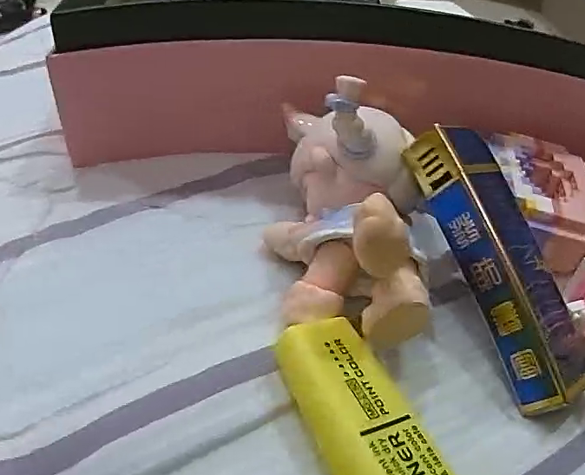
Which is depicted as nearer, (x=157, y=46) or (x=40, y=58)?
(x=157, y=46)

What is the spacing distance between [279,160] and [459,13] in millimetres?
146

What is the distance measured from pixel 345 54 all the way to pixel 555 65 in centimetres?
7.4

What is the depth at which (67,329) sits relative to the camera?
0.427 feet

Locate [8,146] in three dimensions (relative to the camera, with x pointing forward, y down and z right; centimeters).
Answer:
(18.7, -4.1, -10.9)

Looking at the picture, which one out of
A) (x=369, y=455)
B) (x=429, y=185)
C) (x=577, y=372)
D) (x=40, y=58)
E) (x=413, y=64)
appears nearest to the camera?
(x=369, y=455)

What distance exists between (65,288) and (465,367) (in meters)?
0.111

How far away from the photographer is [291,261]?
0.153 metres

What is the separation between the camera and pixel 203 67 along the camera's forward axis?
0.164m

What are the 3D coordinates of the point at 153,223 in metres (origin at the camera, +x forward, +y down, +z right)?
(0.161, -0.005, -0.042)

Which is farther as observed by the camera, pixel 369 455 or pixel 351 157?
pixel 351 157

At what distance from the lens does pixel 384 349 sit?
0.437ft

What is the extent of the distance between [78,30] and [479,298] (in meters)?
0.142

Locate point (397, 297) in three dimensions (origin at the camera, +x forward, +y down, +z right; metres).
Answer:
(0.121, 0.013, 0.024)

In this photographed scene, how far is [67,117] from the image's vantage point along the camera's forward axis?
170 millimetres

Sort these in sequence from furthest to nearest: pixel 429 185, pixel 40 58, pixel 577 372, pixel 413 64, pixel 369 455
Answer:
pixel 40 58 > pixel 413 64 > pixel 429 185 > pixel 577 372 > pixel 369 455

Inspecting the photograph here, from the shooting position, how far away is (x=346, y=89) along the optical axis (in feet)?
0.425

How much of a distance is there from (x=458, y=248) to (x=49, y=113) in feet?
0.553

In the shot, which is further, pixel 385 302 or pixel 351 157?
pixel 351 157

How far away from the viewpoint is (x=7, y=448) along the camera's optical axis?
10.5cm

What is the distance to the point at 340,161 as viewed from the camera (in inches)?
5.72

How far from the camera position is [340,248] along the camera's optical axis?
134 mm
